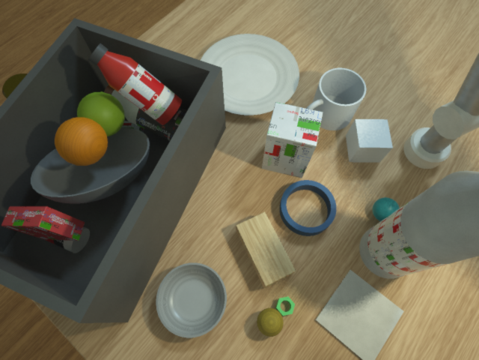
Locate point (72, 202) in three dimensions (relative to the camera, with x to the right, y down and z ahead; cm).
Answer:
(-23.5, 3.1, 46.8)

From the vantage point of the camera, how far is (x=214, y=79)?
487 mm

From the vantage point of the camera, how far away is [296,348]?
19.75 inches

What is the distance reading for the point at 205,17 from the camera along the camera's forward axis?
2.517ft

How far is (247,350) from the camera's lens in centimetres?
50.0

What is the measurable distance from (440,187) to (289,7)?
0.606 meters

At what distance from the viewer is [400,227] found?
0.416 m

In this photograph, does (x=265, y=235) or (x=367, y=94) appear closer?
(x=265, y=235)

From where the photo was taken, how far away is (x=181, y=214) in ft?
1.898

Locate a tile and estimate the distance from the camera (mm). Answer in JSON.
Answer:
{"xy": [359, 316], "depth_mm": 514}

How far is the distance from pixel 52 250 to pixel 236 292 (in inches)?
12.43

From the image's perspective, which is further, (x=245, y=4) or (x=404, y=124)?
(x=245, y=4)

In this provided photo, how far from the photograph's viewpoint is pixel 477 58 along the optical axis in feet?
1.444

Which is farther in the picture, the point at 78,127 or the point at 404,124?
the point at 404,124

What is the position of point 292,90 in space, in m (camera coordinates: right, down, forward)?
(0.106, -0.180, 0.667)

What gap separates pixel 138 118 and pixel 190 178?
142 millimetres

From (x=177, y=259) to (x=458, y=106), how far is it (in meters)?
0.496

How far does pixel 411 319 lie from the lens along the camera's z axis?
20.38 inches
